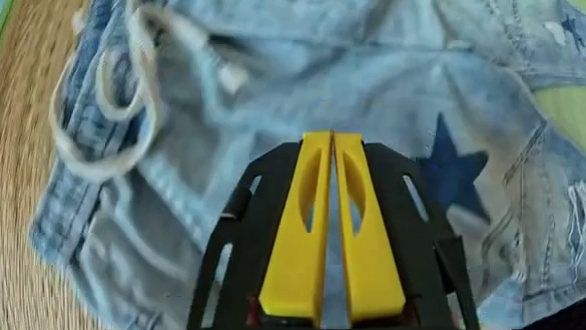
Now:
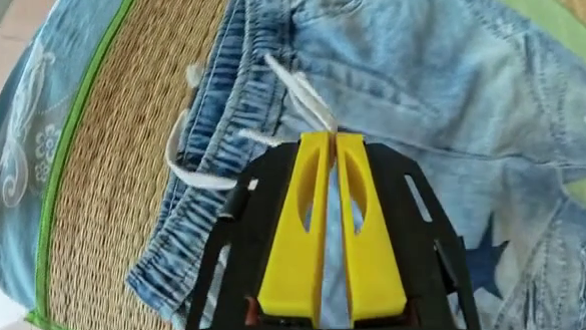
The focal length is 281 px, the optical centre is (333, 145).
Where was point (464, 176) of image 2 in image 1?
[401, 72]
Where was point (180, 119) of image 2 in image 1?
[62, 78]
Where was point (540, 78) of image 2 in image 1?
out of view
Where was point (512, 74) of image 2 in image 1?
out of view
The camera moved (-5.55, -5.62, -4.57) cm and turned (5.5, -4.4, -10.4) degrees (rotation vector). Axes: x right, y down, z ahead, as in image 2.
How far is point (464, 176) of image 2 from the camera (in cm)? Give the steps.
In image 1: (401, 72)
Lens distortion: too large to triangulate
Estimated depth ≈ 28.0 cm
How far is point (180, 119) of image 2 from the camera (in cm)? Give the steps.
In image 1: (62, 78)
Lens distortion: too large to triangulate
Estimated depth ≈ 22.6 cm
